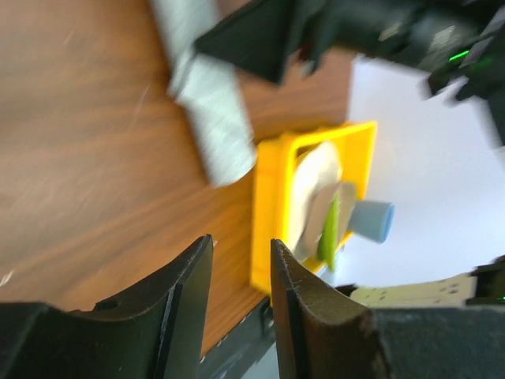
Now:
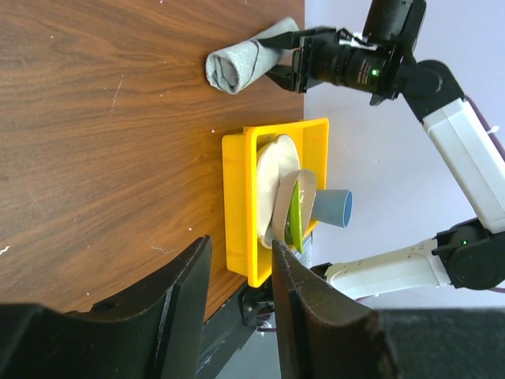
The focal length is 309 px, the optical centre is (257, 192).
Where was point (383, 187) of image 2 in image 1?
[430, 203]
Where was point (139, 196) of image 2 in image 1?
[160, 212]
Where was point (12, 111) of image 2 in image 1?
[19, 126]
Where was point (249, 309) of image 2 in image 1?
[270, 323]
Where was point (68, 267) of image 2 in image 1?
[77, 291]
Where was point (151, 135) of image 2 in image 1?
[178, 146]
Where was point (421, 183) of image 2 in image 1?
[476, 204]
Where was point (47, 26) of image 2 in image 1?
[64, 27]
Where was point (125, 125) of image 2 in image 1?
[149, 136]
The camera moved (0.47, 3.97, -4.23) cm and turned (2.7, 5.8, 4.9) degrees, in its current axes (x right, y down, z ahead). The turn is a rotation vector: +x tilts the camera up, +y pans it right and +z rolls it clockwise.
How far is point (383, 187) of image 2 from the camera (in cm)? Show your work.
Same point in image 1: (430, 203)
Lens distortion: small
Without the rotation = (430, 203) rotated by (-2.7, -5.8, -4.9) degrees = (392, 204)
Parallax in y = 204 - 187 = 17 px
Pixels from centre = 204 - 192 = 12 px
Depth = (focal length * move down - pixels from centre * move ahead) / parallax = (309 * 3.97 - 12 * (-4.23)) / 17 = (1226.73 - (-50.76)) / 17 = 1277.49 / 17 = 75.1 cm
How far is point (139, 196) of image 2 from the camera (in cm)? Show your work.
Same point in image 1: (160, 212)
Lens distortion: small
Without the rotation = (160, 212) rotated by (-2.7, -5.8, -4.9) degrees = (127, 238)
Parallax in y = 238 - 196 = 42 px
Pixels from centre = 238 - 192 = 46 px
Depth = (focal length * move down - pixels from centre * move ahead) / parallax = (309 * 3.97 - 46 * (-4.23)) / 42 = (1226.73 - (-194.58)) / 42 = 1421.31 / 42 = 33.8 cm
